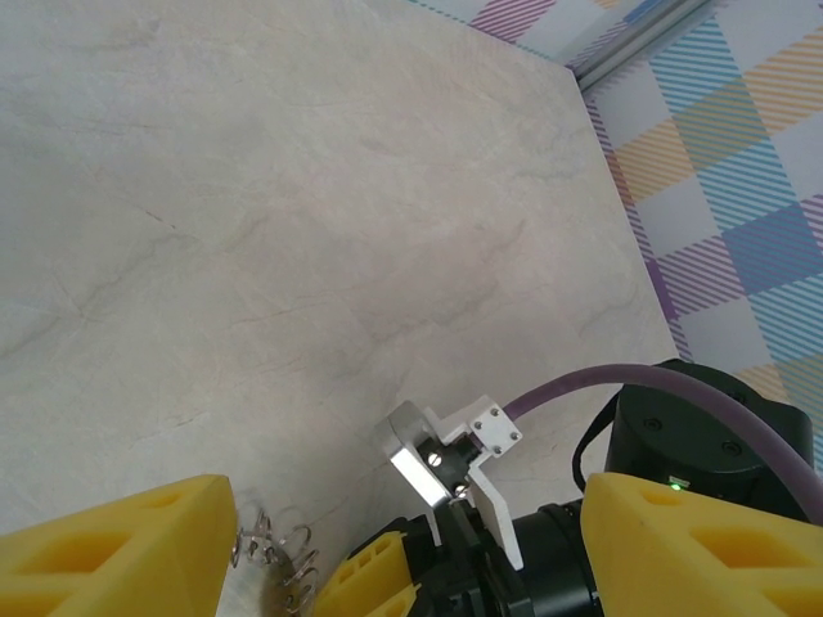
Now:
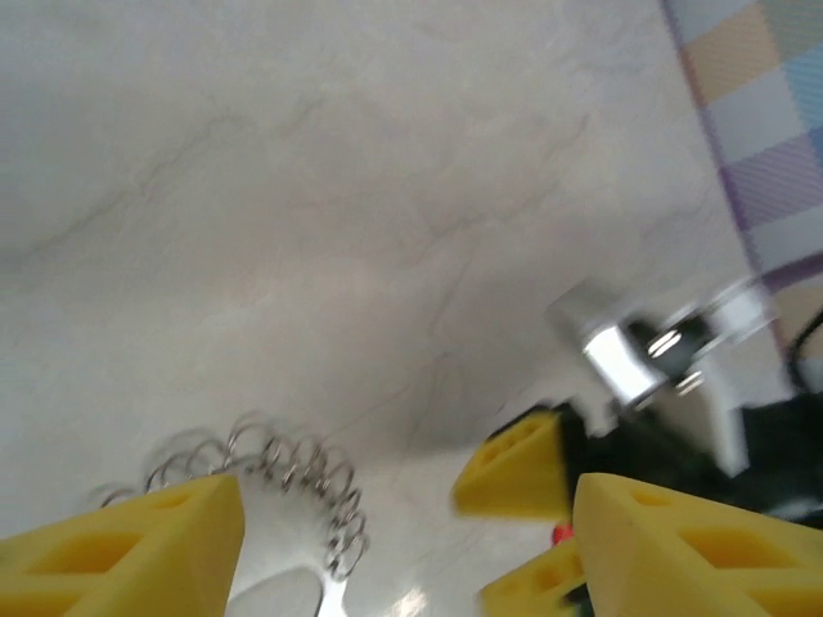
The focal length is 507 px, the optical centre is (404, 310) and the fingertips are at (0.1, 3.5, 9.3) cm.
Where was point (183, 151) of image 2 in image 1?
[125, 271]
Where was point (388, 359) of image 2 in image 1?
[326, 472]
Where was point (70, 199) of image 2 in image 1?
[3, 326]
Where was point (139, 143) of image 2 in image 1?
[81, 265]
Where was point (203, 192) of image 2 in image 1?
[144, 311]
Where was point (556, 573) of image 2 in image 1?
out of view
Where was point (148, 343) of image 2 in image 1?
[75, 471]
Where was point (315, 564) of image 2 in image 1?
out of view
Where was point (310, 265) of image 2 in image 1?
[250, 380]
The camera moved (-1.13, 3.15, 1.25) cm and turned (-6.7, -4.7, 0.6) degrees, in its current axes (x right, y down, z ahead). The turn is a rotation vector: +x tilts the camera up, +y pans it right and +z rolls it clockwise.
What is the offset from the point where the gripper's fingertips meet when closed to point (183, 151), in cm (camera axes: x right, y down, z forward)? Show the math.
Same point in image 1: (125, 271)
Lens distortion: small
Without the rotation = (125, 271) rotated by (6.7, 4.7, -0.6) degrees = (173, 216)
Disparity in y = 216 - 151 = 65 px
Pixels from centre = 216 - 310 = -94 px
Depth = (focal length * move down - pixels from centre * move ahead) / disparity = (507 * 3.15 - (-94) * 1.25) / 65 = (1597.05 - (-117.5)) / 65 = 1714.55 / 65 = 26.4 cm
Right of the camera ~ -11.7 cm
Down from the camera ~ -8.4 cm
Offset = (right, down, depth) - fingertips = (-11.7, -8.4, 26.4) - (0.1, 3.5, 9.3) = (-11.8, -11.9, 17.1) cm
Would the fingertips close on that exact spot? no
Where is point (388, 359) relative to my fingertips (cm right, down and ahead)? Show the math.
Same point in image 1: (326, 472)
Lens distortion: small
Without the rotation = (326, 472) rotated by (6.7, 4.7, -0.6) degrees = (371, 408)
Disparity in y = 408 - 359 = 49 px
Pixels from centre = 408 - 310 = 98 px
Depth = (focal length * move down - pixels from centre * move ahead) / disparity = (507 * 3.15 - 98 * 1.25) / 49 = (1597.05 - 122.5) / 49 = 1474.55 / 49 = 30.1 cm
Right of the camera = (x - centre x) * depth / focal length = (388 - 404) * 30.1 / 507 = -0.9 cm
Down from the camera = (y - centre y) * depth / focal length = (359 - 310) * 30.1 / 507 = 2.9 cm
Offset = (right, down, depth) - fingertips = (-0.9, 2.9, 30.1) - (0.1, 3.5, 9.3) = (-1.0, -0.6, 20.8) cm
Would the fingertips close on that exact spot? no
